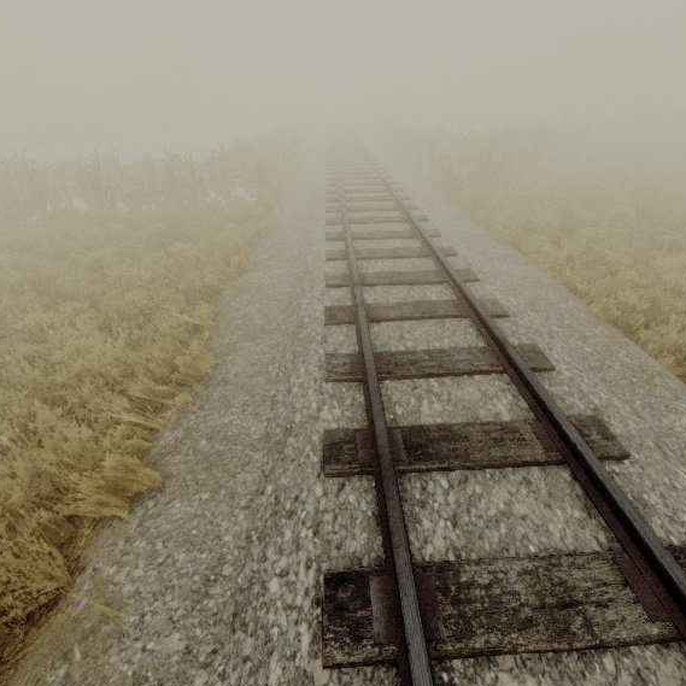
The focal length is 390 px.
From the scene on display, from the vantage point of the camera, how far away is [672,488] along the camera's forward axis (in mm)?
2847

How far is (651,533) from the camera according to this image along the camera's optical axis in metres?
2.32

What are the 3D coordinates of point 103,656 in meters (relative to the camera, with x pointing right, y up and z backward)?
(-1.39, -1.82, -2.28)

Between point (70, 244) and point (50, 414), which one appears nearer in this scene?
point (50, 414)

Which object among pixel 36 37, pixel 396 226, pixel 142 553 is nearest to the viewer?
pixel 142 553

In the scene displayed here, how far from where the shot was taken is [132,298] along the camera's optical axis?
6521 mm

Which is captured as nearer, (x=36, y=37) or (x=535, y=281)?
(x=535, y=281)

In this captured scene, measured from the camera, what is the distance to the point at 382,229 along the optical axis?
29.1ft

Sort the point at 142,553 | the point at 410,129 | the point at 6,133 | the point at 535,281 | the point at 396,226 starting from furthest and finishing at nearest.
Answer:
the point at 6,133 → the point at 410,129 → the point at 396,226 → the point at 535,281 → the point at 142,553

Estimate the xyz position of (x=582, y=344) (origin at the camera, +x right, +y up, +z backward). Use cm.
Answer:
(307, -2, -484)

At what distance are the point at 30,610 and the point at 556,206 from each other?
13.5 metres

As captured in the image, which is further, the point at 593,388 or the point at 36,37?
the point at 36,37

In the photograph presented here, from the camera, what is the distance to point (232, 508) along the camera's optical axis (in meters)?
3.04

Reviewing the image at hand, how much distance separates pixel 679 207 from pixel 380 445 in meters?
12.4

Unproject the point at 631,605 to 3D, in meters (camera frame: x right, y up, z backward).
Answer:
(1.65, -1.51, -2.15)

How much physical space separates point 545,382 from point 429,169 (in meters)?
14.5

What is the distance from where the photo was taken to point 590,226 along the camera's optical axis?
10190mm

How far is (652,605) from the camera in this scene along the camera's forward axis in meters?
2.14

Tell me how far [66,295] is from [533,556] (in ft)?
25.6
